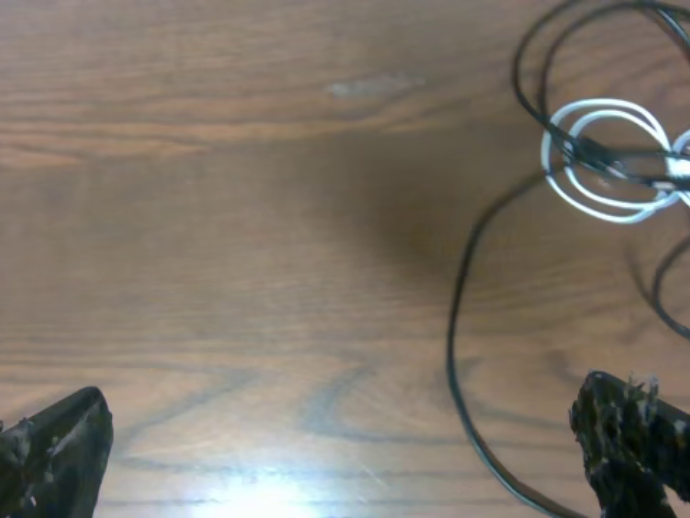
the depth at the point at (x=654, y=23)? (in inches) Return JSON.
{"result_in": 15.6}
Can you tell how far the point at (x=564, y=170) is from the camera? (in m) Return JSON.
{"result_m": 0.363}
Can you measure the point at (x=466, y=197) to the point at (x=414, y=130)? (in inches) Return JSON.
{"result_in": 2.7}
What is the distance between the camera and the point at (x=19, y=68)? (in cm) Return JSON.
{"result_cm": 39.7}
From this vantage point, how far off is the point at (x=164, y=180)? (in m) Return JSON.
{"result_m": 0.366}
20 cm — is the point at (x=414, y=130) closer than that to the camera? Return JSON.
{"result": false}
